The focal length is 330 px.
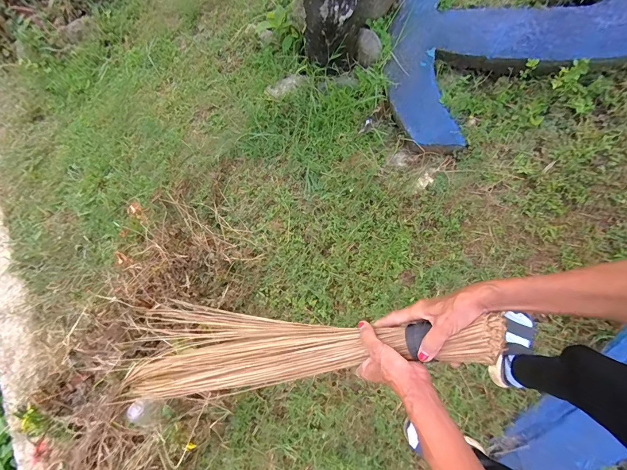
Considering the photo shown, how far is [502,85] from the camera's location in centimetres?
112.4

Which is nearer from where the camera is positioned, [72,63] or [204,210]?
[204,210]

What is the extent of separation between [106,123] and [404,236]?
127.2 cm

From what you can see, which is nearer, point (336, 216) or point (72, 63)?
point (336, 216)

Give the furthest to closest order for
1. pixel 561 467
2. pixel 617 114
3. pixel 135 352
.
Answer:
pixel 617 114, pixel 561 467, pixel 135 352

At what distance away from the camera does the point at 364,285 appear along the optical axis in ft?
3.388

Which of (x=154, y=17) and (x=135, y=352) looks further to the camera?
(x=154, y=17)

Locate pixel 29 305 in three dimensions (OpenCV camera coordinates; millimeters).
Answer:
(-992, 247, 1140)

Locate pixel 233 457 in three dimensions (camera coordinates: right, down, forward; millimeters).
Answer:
(-231, 644, 943)

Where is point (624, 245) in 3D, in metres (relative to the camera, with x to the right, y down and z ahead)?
(0.922, 0.031, 0.970)

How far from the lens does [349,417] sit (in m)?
0.917

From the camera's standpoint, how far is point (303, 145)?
1.214m

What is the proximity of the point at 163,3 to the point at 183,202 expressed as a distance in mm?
1042

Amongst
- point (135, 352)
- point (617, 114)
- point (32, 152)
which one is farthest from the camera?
point (32, 152)

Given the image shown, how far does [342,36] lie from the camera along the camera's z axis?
112.3 centimetres

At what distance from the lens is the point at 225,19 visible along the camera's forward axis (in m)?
1.420

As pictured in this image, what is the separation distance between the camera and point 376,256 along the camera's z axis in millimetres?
1066

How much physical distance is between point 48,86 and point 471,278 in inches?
74.21

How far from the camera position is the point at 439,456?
1.062 ft

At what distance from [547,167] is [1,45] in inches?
92.99

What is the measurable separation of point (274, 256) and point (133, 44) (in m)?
1.213

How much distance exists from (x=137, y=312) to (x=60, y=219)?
700 millimetres

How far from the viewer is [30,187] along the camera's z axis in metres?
1.336
